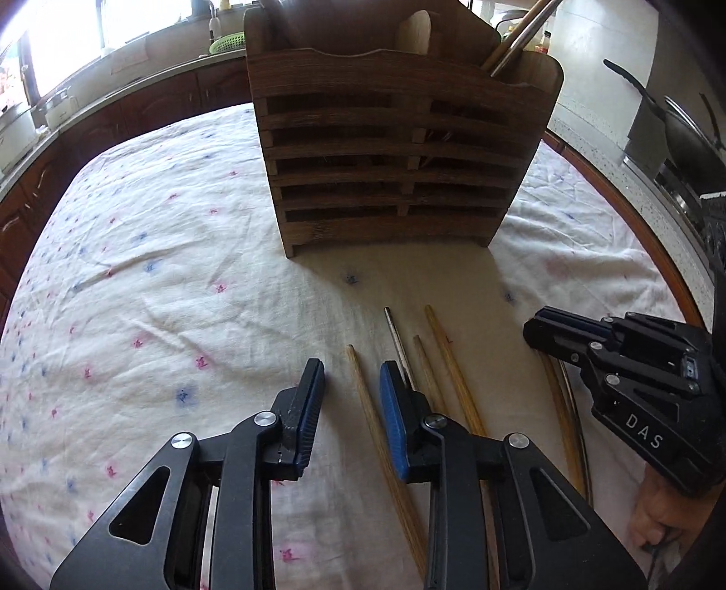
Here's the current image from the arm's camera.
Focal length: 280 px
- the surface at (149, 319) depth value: 13.4 cm.
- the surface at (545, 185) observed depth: 24.4 cm.
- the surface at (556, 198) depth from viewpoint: 23.1 cm.
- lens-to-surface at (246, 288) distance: 15.0 cm.
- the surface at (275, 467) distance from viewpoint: 6.4 cm.
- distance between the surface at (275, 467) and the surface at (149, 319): 12.4 cm.
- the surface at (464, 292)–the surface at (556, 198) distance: 20.7 cm.
